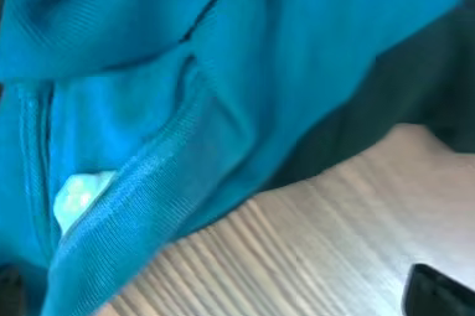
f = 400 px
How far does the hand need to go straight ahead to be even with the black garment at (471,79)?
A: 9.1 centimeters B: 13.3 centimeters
A
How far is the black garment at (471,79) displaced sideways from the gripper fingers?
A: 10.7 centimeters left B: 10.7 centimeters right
B
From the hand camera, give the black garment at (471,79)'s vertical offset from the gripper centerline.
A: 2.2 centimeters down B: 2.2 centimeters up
B
